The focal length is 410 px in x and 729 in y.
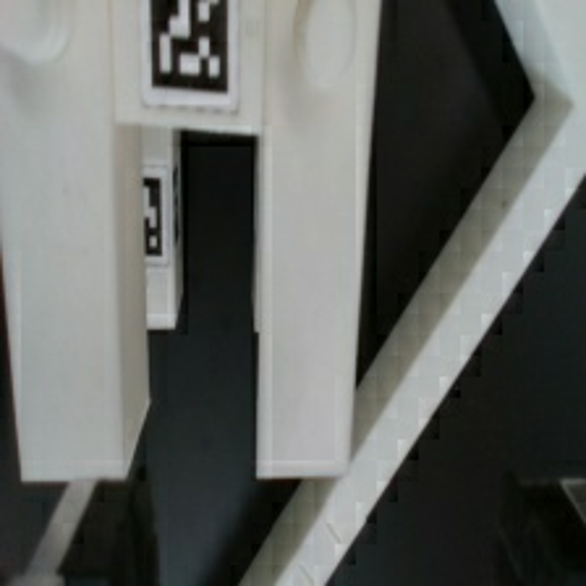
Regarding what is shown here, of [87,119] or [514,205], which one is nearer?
[87,119]

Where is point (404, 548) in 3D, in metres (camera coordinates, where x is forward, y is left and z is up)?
(0.265, -0.068, -0.093)

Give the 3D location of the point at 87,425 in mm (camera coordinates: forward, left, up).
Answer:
(122, 61, -23)

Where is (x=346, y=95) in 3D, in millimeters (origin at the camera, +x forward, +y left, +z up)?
(113, -14, 30)

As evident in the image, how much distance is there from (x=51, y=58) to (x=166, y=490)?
0.559 feet

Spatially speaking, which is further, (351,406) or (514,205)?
(514,205)

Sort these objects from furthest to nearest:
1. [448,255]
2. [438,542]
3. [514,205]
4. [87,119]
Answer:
[438,542]
[448,255]
[514,205]
[87,119]

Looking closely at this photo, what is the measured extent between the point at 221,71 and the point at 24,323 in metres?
0.068

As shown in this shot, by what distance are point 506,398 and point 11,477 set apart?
0.289m

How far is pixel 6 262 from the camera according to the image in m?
0.113

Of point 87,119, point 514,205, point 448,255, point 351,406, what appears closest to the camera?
point 87,119

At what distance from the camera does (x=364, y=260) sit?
0.750ft

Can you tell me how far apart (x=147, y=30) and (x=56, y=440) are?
0.072 metres

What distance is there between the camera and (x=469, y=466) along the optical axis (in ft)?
0.851

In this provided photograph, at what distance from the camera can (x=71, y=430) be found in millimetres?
122

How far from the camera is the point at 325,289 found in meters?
0.122

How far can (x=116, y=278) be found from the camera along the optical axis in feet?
0.385

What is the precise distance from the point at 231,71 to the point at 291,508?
17.0 centimetres

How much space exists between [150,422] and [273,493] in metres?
0.074

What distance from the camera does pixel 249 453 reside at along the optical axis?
0.240 m

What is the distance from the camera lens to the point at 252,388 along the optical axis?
0.234m

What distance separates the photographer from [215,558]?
0.824 ft

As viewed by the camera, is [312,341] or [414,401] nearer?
[312,341]
